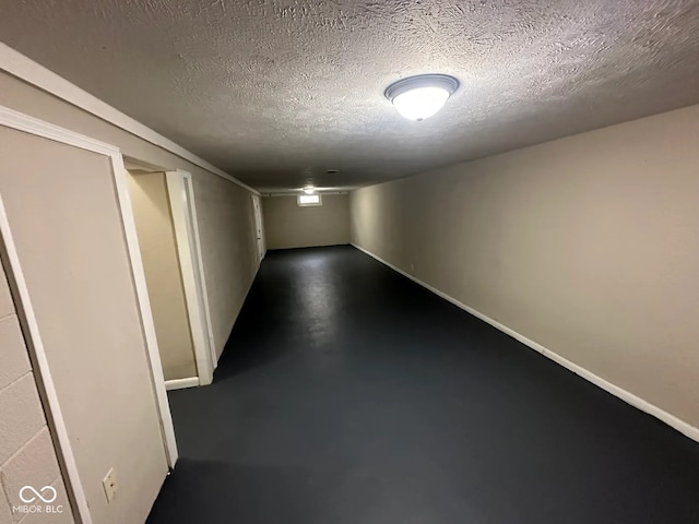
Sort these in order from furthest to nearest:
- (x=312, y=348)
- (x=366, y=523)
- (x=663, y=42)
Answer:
(x=312, y=348), (x=366, y=523), (x=663, y=42)

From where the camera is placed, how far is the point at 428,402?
2373mm

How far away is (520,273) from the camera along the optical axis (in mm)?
3246

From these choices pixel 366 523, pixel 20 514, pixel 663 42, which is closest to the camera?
pixel 20 514

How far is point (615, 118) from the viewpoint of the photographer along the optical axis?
2023mm

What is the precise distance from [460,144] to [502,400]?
215 cm

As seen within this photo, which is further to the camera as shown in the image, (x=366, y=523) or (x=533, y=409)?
(x=533, y=409)

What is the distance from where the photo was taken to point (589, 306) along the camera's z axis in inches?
99.2

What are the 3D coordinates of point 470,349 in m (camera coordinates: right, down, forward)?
(1.24, 0.91, 3.17)

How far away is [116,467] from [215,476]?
62 centimetres

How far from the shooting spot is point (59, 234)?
1.11 meters

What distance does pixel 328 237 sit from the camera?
438 inches

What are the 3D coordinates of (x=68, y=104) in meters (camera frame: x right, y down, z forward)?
(-1.09, -0.61, 1.19)

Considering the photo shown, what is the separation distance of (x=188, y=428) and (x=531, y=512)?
2163 mm

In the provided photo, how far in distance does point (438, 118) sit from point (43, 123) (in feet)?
5.95

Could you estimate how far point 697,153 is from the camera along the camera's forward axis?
181 centimetres

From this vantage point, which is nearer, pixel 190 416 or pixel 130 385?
pixel 130 385

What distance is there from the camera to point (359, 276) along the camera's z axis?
6.39m

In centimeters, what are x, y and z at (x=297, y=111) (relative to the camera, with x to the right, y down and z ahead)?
(-27, -79, 161)

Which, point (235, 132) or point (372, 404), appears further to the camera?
point (372, 404)

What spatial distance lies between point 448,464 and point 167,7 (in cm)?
232

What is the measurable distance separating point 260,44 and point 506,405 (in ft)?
8.59

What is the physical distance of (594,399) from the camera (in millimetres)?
2309
